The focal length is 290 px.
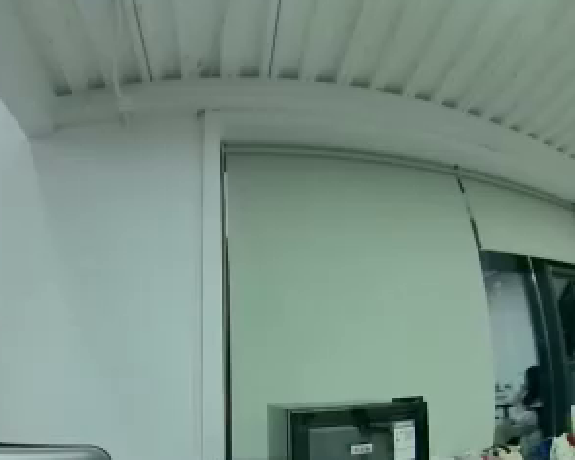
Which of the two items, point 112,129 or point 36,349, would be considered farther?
point 112,129

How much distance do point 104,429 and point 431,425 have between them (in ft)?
5.862

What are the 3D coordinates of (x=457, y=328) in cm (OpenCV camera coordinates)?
(113.1, 56.8, 179.0)

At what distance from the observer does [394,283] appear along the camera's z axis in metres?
1.812

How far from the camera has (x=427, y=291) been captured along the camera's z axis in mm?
1855

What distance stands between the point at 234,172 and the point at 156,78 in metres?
0.818

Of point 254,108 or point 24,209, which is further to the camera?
point 254,108

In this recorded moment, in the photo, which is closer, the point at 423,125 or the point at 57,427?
the point at 57,427

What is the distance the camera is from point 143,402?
101.8 cm

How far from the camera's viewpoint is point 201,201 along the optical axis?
159.2 centimetres

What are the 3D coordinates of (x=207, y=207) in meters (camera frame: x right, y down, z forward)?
(-0.420, -0.131, 1.578)

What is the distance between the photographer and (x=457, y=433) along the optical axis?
4.752ft

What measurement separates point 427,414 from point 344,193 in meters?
1.544

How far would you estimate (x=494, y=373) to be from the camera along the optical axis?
172.0 centimetres

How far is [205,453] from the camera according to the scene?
95.8 cm

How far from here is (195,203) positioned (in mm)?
1580

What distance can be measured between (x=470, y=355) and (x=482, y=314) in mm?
327
